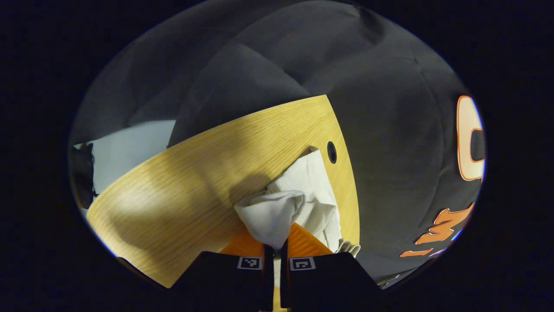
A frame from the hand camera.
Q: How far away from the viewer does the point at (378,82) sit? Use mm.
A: 230 millimetres
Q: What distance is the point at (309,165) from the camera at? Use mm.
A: 207 millimetres
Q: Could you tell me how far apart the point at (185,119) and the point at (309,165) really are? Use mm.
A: 406 millimetres
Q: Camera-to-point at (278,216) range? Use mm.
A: 111 millimetres
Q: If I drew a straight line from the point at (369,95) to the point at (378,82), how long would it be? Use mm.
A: 56 millimetres
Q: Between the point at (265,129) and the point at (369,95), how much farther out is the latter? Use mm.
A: 108 millimetres
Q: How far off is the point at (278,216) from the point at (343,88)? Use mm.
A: 398 millimetres
